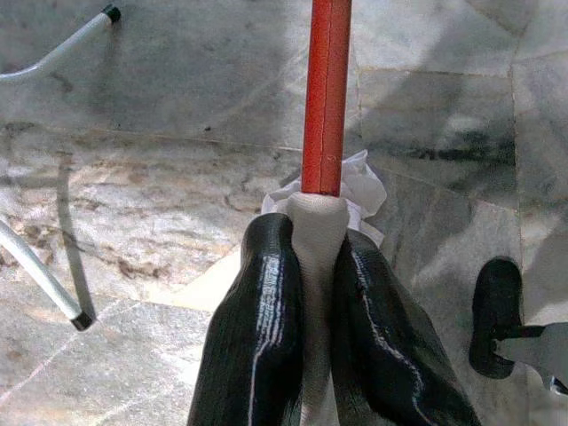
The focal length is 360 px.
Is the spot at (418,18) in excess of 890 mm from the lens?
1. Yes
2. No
2
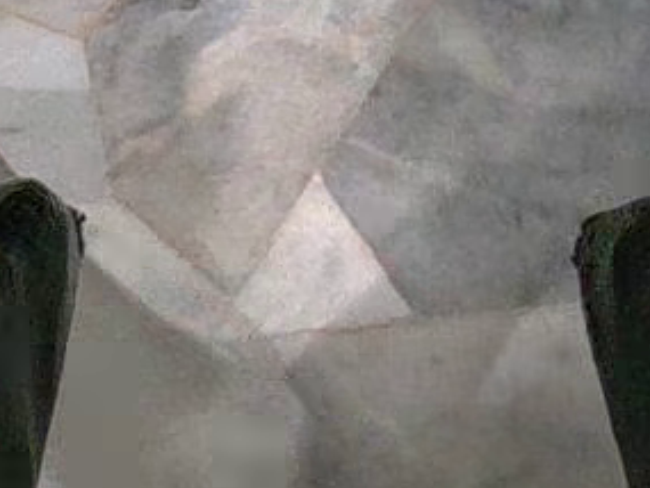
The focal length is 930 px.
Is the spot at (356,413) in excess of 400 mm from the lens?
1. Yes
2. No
1
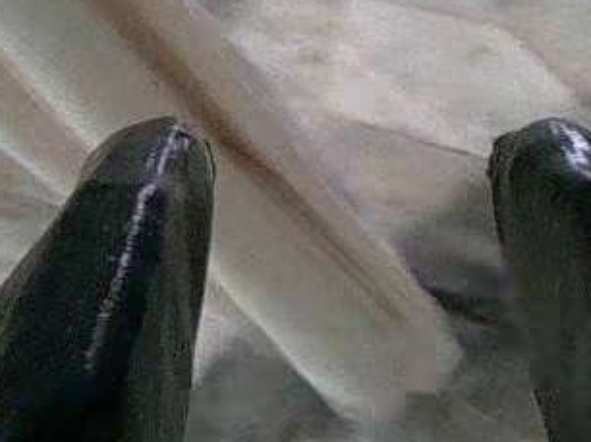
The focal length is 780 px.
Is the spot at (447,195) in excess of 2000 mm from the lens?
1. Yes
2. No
2
